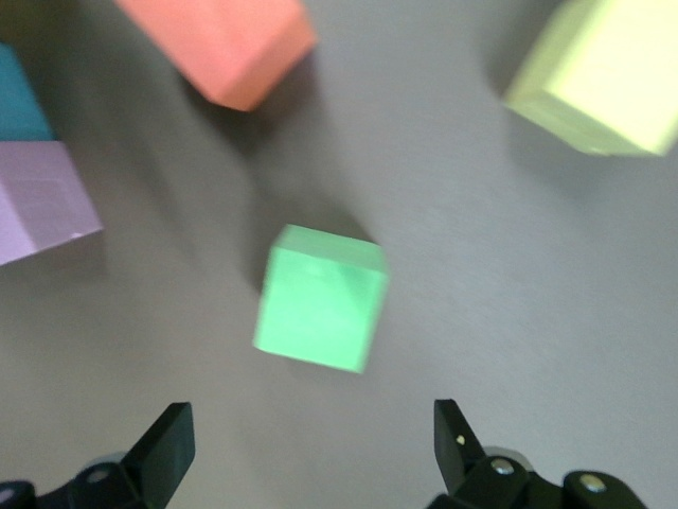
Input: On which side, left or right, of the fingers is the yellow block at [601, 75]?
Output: Right, judging by the image.
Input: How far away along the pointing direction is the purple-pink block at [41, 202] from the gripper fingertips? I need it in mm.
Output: 72mm forward.
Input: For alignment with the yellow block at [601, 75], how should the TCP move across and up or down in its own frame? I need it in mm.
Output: The sideways and vertical offset from the gripper's axis to the yellow block at [601, 75] is 128mm to the right and 138mm up.
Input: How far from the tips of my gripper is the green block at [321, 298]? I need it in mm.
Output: 65mm.
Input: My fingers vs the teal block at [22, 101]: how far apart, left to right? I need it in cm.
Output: Something like 17cm to the left.
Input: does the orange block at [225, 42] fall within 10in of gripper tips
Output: yes
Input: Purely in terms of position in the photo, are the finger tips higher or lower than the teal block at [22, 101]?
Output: In the photo, the finger tips appear lower than the teal block at [22, 101].
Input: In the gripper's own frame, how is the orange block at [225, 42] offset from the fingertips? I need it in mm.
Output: It's 41mm to the left, 153mm up and 38mm forward.
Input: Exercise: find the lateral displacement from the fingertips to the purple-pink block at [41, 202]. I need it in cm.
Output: 15cm to the left or so.
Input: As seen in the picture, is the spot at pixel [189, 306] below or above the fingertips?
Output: In the picture, the spot at pixel [189, 306] is above the fingertips.
